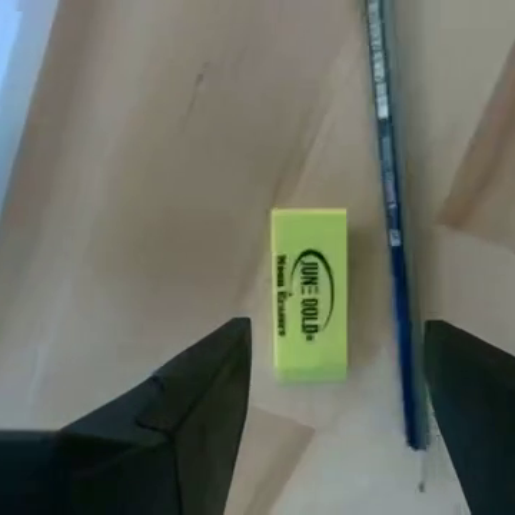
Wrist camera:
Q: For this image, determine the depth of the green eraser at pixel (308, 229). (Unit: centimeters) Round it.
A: 12cm.
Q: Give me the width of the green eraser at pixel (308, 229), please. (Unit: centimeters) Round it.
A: 2cm.
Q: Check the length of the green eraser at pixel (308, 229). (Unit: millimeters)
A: 46mm.
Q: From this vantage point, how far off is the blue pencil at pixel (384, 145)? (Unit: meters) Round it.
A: 0.12m.
